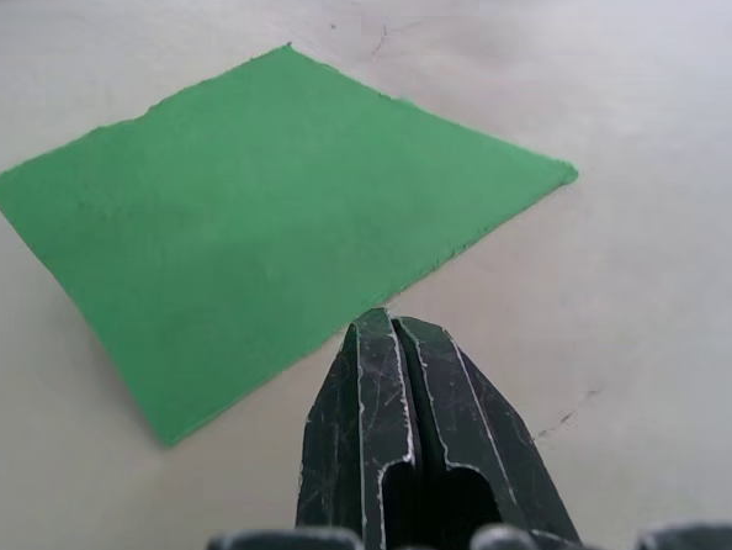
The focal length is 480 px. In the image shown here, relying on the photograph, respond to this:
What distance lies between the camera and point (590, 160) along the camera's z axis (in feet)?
0.544

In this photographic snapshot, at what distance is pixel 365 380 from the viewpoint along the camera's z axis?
68 mm

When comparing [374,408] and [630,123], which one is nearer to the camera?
[374,408]

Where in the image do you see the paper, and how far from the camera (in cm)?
(264,222), 14.0 cm

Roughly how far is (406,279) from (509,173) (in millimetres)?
56

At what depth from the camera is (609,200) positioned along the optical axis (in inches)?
6.21

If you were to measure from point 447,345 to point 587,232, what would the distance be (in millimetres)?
96

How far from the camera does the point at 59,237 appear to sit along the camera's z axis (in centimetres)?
13.6

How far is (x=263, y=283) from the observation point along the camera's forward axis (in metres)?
0.129

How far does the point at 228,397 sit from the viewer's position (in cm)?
11.2

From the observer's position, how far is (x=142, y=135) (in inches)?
6.27

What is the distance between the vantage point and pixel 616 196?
0.520ft

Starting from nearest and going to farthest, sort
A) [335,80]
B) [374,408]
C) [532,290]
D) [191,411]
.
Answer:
[374,408], [191,411], [532,290], [335,80]

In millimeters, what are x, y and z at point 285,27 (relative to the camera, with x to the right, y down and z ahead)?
(-35, -106, 204)

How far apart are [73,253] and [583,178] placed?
0.527 ft

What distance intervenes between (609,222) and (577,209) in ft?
0.035

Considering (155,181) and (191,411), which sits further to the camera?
(155,181)

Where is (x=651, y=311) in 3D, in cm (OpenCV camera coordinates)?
(8.2, 1.0, 13.7)
